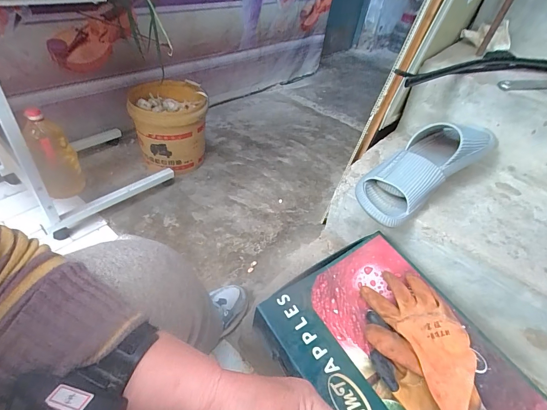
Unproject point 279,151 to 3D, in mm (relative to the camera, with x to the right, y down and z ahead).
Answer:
(25, -222, 1329)

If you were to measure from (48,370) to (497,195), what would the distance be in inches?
28.39

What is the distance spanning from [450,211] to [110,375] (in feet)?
1.87

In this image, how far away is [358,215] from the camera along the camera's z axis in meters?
0.65

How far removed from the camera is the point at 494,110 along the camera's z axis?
61.9cm

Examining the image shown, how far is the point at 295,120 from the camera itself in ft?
4.95

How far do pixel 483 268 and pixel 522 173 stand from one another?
0.25m

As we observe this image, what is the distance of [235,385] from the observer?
9.30 inches

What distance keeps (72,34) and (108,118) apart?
11.03 inches

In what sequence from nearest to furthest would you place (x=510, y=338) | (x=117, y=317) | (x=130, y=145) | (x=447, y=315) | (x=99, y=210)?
1. (x=117, y=317)
2. (x=447, y=315)
3. (x=510, y=338)
4. (x=99, y=210)
5. (x=130, y=145)

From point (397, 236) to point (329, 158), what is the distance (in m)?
0.75

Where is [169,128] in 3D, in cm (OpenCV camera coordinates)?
(-32.6, -24.1, 101.1)

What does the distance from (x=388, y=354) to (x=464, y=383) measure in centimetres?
9.6

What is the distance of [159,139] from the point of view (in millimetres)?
1046

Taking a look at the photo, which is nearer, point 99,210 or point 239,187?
point 99,210

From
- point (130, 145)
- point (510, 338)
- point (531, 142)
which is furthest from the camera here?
point (130, 145)

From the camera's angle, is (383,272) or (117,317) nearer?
(117,317)

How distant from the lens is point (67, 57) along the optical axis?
98.9cm

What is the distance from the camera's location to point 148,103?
1.09 metres

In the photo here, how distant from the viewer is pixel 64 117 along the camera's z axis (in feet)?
3.77

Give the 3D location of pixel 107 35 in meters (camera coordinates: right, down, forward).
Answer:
(-0.539, -0.549, 1.047)

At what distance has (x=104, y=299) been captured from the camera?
0.26 m

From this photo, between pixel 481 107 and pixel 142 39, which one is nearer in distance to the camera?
pixel 481 107
